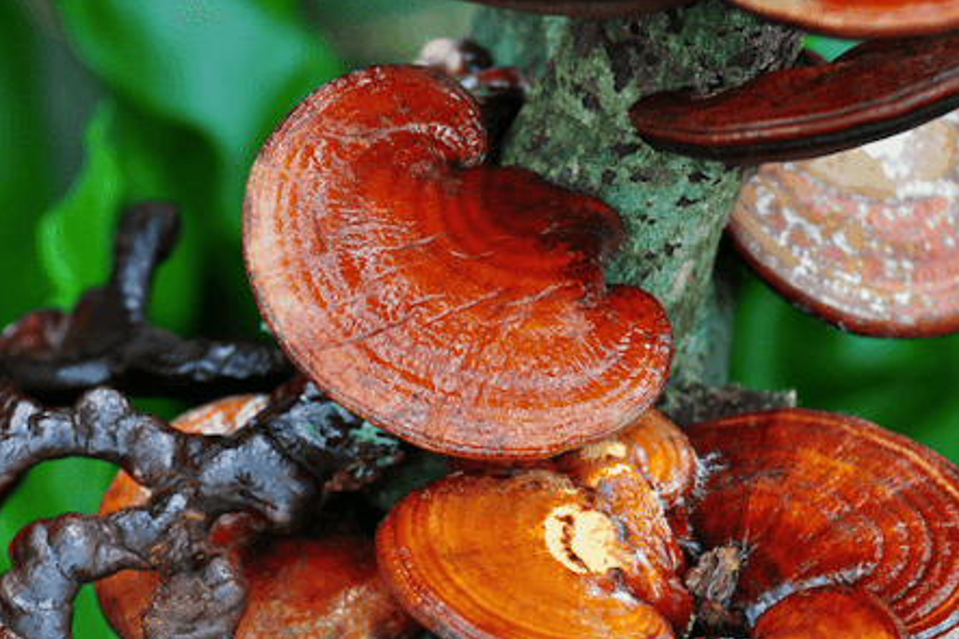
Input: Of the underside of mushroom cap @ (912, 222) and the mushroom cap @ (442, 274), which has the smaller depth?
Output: The nearer one is the mushroom cap.
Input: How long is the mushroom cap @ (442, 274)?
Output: 10.8 centimeters.
